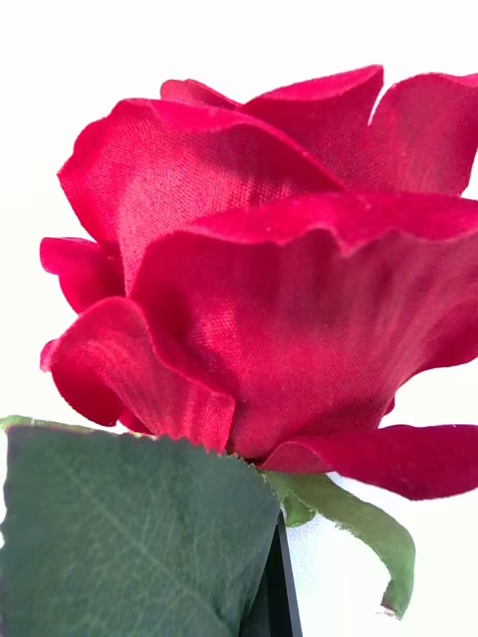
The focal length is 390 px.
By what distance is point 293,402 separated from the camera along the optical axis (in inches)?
3.13

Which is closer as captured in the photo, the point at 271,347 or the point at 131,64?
the point at 271,347

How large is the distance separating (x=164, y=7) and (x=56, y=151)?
0.06 metres

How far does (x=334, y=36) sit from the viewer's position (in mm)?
125

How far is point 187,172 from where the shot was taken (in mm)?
70

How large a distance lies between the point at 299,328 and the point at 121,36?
0.13 m

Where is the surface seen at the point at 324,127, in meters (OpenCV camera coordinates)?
(0.016, -0.035, 0.071)

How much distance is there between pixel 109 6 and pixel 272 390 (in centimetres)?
15.1

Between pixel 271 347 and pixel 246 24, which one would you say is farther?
pixel 246 24

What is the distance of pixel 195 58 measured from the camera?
0.432 feet

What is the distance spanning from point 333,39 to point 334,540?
151 mm

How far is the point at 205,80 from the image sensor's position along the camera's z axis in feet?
0.43

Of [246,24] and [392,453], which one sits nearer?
[392,453]

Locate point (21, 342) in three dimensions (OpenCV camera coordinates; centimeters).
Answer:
(-7.2, 0.8, 12.9)

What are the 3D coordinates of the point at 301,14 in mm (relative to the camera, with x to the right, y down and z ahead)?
(21, -101, 128)

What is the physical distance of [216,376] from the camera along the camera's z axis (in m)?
0.08

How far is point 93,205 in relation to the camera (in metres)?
0.08

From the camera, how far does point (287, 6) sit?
12.9 centimetres

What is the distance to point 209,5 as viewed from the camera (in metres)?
0.13

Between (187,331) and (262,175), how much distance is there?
1.26 inches

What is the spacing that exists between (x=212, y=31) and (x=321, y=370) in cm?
12.4
